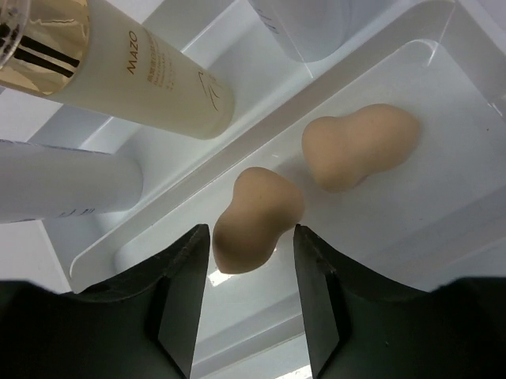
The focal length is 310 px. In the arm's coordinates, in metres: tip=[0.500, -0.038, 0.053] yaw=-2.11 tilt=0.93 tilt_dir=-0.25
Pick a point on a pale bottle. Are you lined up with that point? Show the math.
Pale bottle: pixel (142, 75)
Spot straight below the gripper: (250, 231)
Gap right in the image ~ -0.030 m
Gap up in the image ~ 0.066 m
Image right, in the arm's axes = (cos(yaw), sin(yaw)) = (cos(-2.11), sin(-2.11)) = (-0.513, -0.858)
Image up, in the arm's axes = (-sin(yaw), cos(yaw)) = (0.858, -0.513)
Move = gap right * image right + gap up * image up = -0.030 * (-0.513, -0.858) + 0.066 * (0.858, -0.513) = (0.072, -0.008) m
Goal = tip + move = (0.500, -0.038) + (0.072, -0.008) = (0.572, -0.046) m
Length of the move = sqrt(0.072**2 + (-0.008)**2) = 0.072 m
Lined up (within 0.02 m)? 0.072 >= 0.02, so no
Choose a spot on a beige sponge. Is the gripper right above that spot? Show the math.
Beige sponge: pixel (257, 217)
Spot straight below the gripper: (250, 231)
Gap right in the image ~ 0.007 m
Gap up in the image ~ 0.008 m
Image right, in the arm's axes = (cos(yaw), sin(yaw)) = (cos(-2.11), sin(-2.11)) = (-0.513, -0.858)
Image up, in the arm's axes = (-sin(yaw), cos(yaw)) = (0.858, -0.513)
Move = gap right * image right + gap up * image up = 0.007 * (-0.513, -0.858) + 0.008 * (0.858, -0.513) = (0.003, -0.010) m
Goal = tip + move = (0.500, -0.038) + (0.003, -0.010) = (0.503, -0.048) m
Length of the move = sqrt(0.003**2 + (-0.010)**2) = 0.010 m
Lined up (within 0.02 m)? 0.010 < 0.02, so yes
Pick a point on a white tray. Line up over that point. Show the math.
White tray: pixel (340, 75)
Spot straight below the gripper: (250, 231)
Gap right in the image ~ 0.040 m
Gap up in the image ~ 0.079 m
Image right, in the arm's axes = (cos(yaw), sin(yaw)) = (cos(-2.11), sin(-2.11)) = (-0.513, -0.858)
Image up, in the arm's axes = (-sin(yaw), cos(yaw)) = (0.858, -0.513)
Move = gap right * image right + gap up * image up = 0.040 * (-0.513, -0.858) + 0.079 * (0.858, -0.513) = (0.047, -0.075) m
Goal = tip + move = (0.500, -0.038) + (0.047, -0.075) = (0.547, -0.113) m
Length of the move = sqrt(0.047**2 + (-0.075)**2) = 0.089 m
Lined up before the move (within 0.02 m)? 0.089 >= 0.02, so no
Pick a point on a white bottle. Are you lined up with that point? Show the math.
White bottle: pixel (63, 181)
Spot straight below the gripper: (250, 231)
Gap right in the image ~ -0.105 m
Gap up in the image ~ 0.025 m
Image right, in the arm's axes = (cos(yaw), sin(yaw)) = (cos(-2.11), sin(-2.11)) = (-0.513, -0.858)
Image up, in the arm's axes = (-sin(yaw), cos(yaw)) = (0.858, -0.513)
Move = gap right * image right + gap up * image up = -0.105 * (-0.513, -0.858) + 0.025 * (0.858, -0.513) = (0.075, 0.077) m
Goal = tip + move = (0.500, -0.038) + (0.075, 0.077) = (0.575, 0.039) m
Length of the move = sqrt(0.075**2 + 0.077**2) = 0.107 m
Lined up (within 0.02 m)? 0.107 >= 0.02, so no
